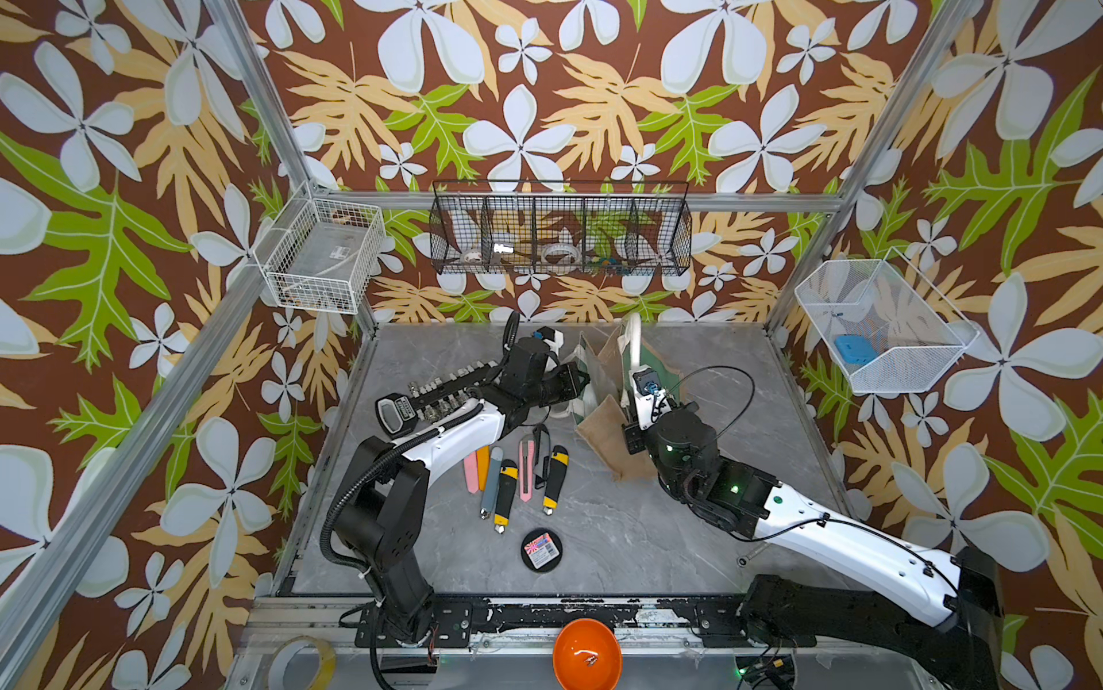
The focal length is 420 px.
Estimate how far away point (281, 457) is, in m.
0.86
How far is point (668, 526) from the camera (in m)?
0.87
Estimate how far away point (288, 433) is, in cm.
88.6
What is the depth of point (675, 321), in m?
1.27
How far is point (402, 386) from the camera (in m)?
1.09
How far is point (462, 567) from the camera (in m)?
0.82
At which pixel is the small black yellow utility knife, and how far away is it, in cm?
(559, 457), 94.7 cm
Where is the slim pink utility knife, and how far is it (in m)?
(525, 447), 0.966 m
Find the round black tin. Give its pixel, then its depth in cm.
(541, 550), 82.1 cm
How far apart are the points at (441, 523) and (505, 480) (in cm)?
15.7
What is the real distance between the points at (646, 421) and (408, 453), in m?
0.34
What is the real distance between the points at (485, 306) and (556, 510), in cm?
61.4
